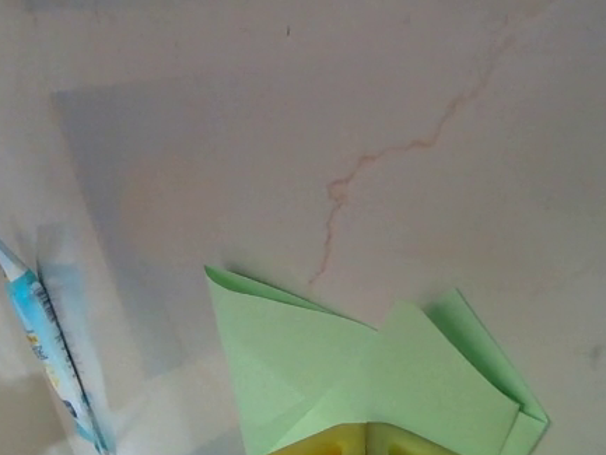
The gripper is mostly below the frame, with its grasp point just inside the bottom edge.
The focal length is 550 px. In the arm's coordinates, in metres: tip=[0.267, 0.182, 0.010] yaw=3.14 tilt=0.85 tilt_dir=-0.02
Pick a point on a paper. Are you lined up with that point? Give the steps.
Paper: at (314, 370)
Going straight down, the gripper lands at: (375, 446)
Error right in the picture ≈ -0.017 m
Error up in the picture ≈ 0.007 m
Picture right, in the arm's axes = (cos(yaw), sin(yaw)) = (cos(3.14), sin(3.14)) = (-1.000, 0.002)
Picture up, in the arm's axes = (-sin(yaw), cos(yaw)) = (-0.002, -1.000)
Move = error right × picture right + error up × picture up = -0.017 × (-1.000, 0.002) + 0.007 × (-0.002, -1.000) = (0.017, -0.007) m
Target = tip + move = (0.267, 0.182) + (0.017, -0.007) = (0.284, 0.175) m
Length of the move = √(0.017² + (-0.007)²) = 0.018 m
Lined up (within 0.02 m)? 0.018 < 0.02, so yes
